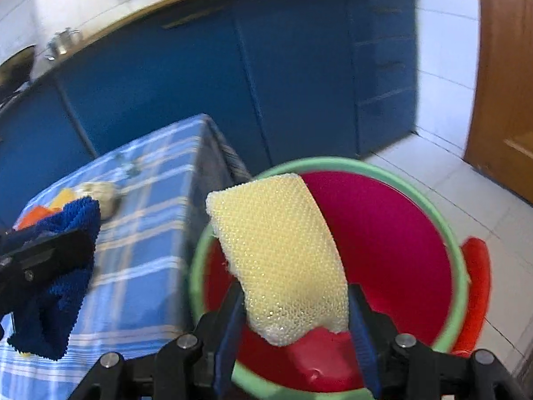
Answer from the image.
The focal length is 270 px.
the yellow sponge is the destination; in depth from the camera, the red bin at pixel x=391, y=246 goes closer
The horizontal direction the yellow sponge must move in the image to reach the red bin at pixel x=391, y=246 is right.
